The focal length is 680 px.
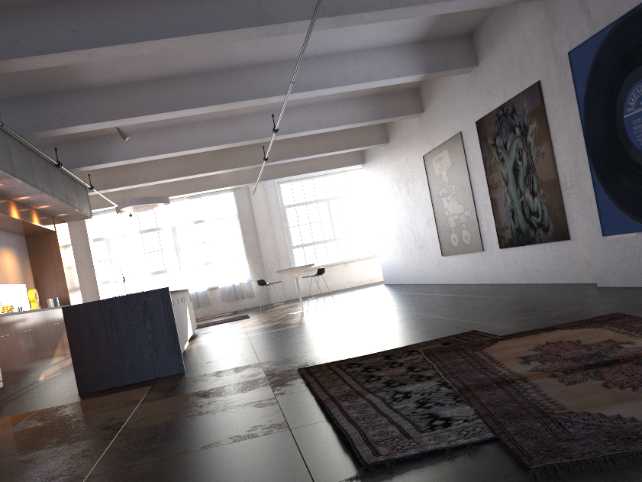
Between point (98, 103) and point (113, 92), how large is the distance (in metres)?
0.26

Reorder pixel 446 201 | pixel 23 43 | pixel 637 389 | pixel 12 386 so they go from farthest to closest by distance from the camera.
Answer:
pixel 446 201, pixel 12 386, pixel 23 43, pixel 637 389

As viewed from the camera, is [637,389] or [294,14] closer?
[637,389]

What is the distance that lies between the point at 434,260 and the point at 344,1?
8.04 metres

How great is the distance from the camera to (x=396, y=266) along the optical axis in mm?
17766

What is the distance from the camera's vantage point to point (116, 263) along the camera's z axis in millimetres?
20700

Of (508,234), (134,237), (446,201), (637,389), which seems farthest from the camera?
(134,237)

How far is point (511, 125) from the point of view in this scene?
32.3 feet

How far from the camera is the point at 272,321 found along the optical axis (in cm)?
1302

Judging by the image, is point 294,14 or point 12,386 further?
point 12,386

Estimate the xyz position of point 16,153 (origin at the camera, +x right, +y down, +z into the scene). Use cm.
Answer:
(-403, -115, 910)

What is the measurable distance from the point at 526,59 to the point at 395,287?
829 centimetres

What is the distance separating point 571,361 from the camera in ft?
12.9

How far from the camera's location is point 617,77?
6.86m

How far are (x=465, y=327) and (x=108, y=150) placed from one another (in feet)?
27.6

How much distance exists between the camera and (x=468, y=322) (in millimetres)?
6914

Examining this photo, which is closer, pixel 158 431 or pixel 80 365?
pixel 158 431

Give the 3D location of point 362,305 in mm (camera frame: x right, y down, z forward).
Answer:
(772, 1201, 12591)

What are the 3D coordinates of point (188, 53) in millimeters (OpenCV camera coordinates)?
(-1760, -2483, 9107)

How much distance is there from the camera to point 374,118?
13.4 meters

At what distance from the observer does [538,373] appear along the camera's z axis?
376 centimetres

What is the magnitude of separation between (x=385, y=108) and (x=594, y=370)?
1037 centimetres

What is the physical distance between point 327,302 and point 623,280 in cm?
887
